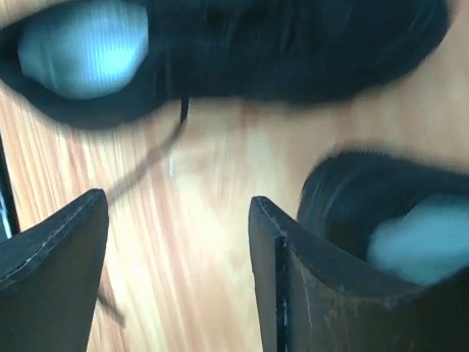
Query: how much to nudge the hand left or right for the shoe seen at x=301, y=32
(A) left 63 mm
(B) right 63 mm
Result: B
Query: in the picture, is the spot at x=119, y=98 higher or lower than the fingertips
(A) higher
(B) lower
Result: A
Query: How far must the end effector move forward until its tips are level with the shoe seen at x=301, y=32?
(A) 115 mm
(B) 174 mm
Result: A
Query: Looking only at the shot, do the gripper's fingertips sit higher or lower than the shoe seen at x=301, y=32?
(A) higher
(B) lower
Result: B
